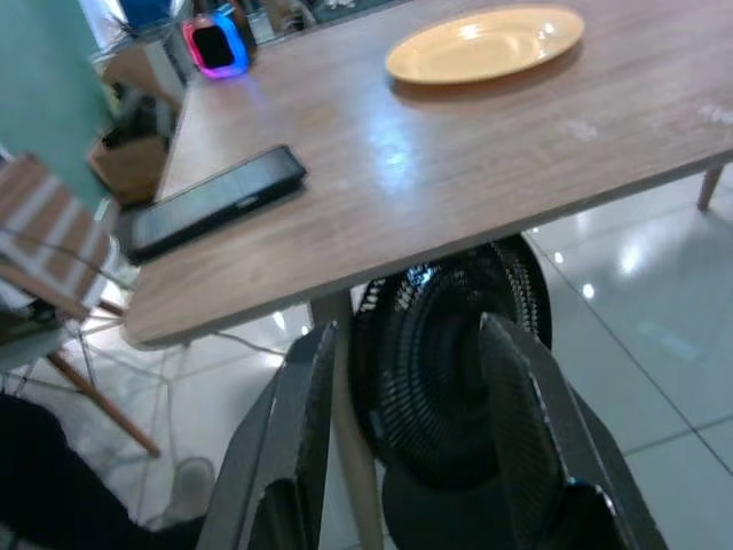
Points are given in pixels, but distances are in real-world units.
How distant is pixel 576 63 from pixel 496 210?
226 millimetres

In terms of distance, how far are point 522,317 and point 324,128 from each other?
1.105 feet

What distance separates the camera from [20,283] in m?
0.769

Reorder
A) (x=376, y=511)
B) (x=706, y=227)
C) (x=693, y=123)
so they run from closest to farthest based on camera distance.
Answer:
(x=693, y=123) → (x=376, y=511) → (x=706, y=227)

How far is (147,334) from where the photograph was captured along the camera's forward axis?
0.293 meters

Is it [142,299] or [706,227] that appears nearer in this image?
[142,299]

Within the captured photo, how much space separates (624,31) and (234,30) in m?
0.509

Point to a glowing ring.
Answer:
(217,42)

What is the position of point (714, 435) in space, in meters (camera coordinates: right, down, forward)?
(0.604, 0.287, 0.821)

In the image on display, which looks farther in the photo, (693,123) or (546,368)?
(693,123)

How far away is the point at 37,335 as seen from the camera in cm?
83.4

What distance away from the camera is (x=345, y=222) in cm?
33.4

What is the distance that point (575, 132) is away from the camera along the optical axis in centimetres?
34.4

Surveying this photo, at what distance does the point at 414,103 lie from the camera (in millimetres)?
457

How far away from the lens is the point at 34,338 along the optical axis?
83.2 centimetres

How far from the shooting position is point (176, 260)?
13.79 inches

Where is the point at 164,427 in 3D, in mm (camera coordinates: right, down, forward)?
(-489, 370, 1115)

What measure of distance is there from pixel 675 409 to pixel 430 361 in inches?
24.96
